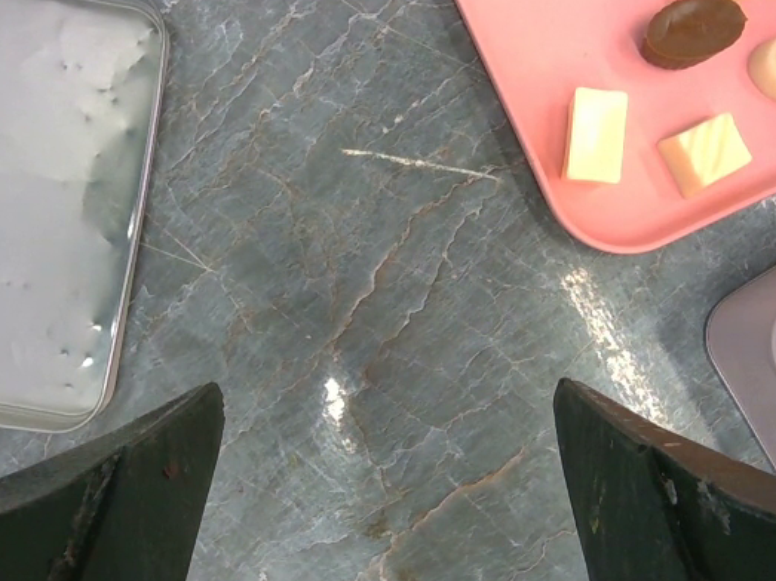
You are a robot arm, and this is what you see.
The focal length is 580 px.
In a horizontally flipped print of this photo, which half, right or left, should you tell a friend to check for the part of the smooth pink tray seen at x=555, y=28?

left

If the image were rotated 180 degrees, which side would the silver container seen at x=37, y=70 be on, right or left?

right

